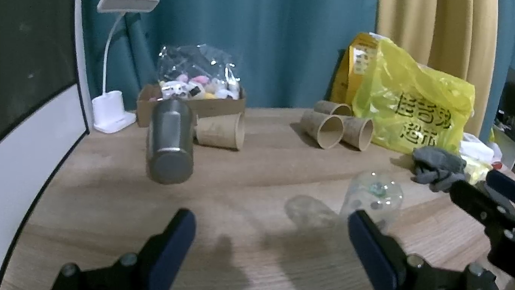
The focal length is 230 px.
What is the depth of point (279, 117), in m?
0.621
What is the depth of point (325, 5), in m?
0.529
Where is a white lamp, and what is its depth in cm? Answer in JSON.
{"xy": [112, 116], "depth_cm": 47.4}
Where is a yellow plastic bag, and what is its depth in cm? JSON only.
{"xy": [415, 106], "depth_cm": 49.2}
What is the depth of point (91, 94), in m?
0.519
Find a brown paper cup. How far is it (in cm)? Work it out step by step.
Location: (314, 125)
Opposite edges: (301, 126), (342, 134)
Apparent size = sqrt((342 - 301)^2 + (134 - 126)^2) = 42 px
Actual size: about 9.5 cm
Depth = focal length * actual size / apparent size = 230 * 9.5 / 42 = 52.0 cm
